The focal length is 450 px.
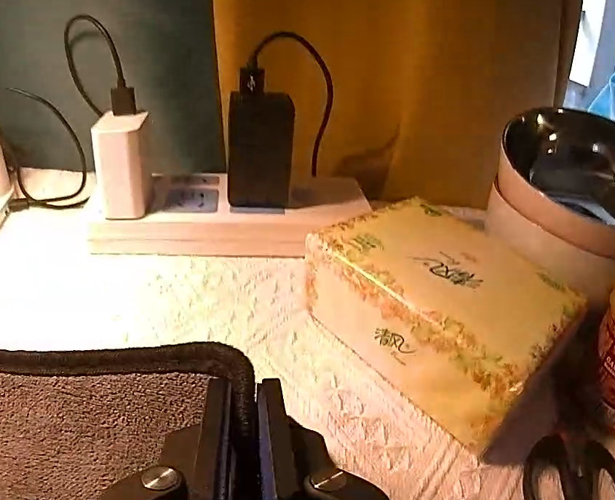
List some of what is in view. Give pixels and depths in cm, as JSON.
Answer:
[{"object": "tissue box", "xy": [440, 307], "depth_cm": 17.5}]

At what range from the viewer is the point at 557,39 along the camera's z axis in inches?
10.36

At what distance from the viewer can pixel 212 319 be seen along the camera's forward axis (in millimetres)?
226

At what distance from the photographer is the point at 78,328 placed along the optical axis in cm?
20.5

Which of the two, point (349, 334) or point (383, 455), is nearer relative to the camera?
point (383, 455)

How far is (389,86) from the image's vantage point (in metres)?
0.29

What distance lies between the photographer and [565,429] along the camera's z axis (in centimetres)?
18.0

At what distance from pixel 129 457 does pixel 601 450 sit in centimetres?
21.3

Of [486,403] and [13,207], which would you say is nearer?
[486,403]

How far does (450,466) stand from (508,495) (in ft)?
0.10

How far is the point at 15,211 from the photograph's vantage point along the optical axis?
29.1 cm

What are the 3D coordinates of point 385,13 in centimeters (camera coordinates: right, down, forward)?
(5.5, -15.3, 26.1)

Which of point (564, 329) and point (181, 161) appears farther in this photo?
point (181, 161)

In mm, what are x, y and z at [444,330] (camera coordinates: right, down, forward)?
(54, 30, 167)

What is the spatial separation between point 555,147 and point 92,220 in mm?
293

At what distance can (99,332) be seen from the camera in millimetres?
205

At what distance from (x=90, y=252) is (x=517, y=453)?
0.26 metres

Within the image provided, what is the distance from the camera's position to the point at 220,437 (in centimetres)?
8.6
